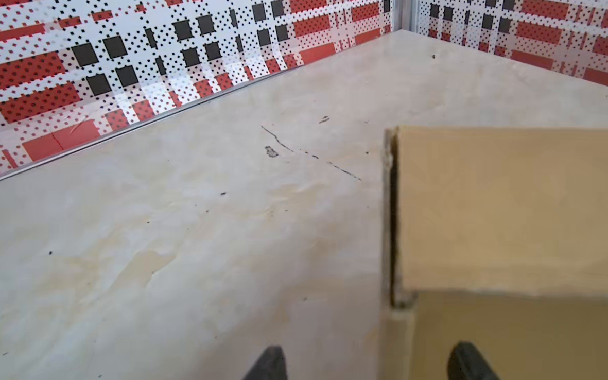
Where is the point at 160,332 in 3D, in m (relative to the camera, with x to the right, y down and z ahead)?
(-0.082, 0.079, 0.234)

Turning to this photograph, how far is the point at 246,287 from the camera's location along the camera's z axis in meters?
0.25

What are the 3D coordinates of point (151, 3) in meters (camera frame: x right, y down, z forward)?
(-0.176, -0.208, 0.442)

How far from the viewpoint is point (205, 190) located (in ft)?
1.08

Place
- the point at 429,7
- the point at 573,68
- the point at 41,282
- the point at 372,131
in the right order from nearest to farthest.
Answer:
the point at 41,282, the point at 372,131, the point at 573,68, the point at 429,7

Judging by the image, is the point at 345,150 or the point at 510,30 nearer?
the point at 345,150

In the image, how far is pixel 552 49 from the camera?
0.46 m

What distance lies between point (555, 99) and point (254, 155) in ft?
1.17

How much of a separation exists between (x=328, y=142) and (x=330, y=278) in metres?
0.16

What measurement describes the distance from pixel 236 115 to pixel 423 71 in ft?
0.84

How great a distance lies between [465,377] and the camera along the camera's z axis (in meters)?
0.08

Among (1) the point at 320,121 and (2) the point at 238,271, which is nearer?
(2) the point at 238,271

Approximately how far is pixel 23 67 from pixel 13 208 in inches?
5.92

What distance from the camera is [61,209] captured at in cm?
33.9

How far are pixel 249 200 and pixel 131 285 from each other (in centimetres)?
9.8

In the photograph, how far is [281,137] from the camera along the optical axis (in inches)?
14.94

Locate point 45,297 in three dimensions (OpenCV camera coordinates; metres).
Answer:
(-0.165, 0.064, 0.270)

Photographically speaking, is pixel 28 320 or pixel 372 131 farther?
pixel 372 131

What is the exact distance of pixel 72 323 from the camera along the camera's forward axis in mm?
251

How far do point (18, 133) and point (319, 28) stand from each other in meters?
0.40

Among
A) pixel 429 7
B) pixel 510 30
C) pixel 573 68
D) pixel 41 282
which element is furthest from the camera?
pixel 429 7

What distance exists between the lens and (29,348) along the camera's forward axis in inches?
9.57

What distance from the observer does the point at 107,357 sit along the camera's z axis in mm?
229
